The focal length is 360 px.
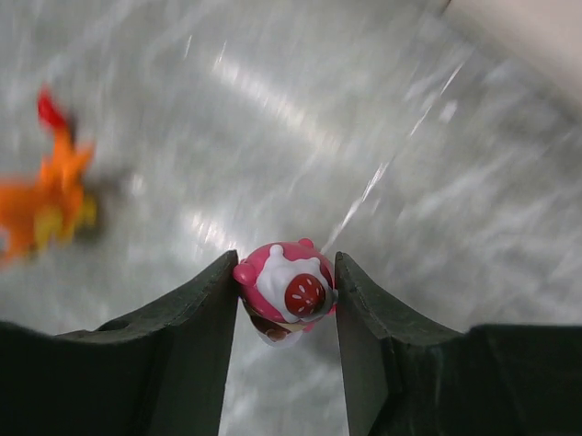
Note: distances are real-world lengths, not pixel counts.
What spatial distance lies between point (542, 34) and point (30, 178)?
287 millimetres

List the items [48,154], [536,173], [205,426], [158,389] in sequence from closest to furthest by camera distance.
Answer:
1. [158,389]
2. [205,426]
3. [536,173]
4. [48,154]

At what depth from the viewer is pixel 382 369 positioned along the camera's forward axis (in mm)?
60

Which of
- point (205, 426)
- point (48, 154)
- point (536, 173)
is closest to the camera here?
point (205, 426)

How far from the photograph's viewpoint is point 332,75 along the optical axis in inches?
7.42

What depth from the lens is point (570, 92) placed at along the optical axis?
175mm

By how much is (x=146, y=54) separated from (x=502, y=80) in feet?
0.621

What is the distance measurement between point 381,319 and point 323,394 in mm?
137

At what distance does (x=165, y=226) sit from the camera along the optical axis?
7.98 inches

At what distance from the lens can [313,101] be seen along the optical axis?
0.190 metres

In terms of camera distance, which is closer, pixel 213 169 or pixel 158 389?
pixel 158 389

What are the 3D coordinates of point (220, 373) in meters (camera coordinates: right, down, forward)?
(-0.023, 0.050, 0.116)

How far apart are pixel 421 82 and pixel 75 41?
19.3cm

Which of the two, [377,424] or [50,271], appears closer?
[377,424]

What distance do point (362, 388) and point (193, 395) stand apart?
0.134ft

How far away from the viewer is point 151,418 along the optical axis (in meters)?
0.069

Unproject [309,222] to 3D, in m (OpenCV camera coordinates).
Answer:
(0.010, 0.002, 0.193)

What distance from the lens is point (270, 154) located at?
0.194 meters

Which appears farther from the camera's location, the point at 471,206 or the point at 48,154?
the point at 48,154

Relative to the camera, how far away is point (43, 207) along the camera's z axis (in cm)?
16.9

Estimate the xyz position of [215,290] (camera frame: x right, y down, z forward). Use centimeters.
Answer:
(-2.2, 2.1, 10.8)

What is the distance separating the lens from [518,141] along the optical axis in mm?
178

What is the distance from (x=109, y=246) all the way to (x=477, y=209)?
0.660ft
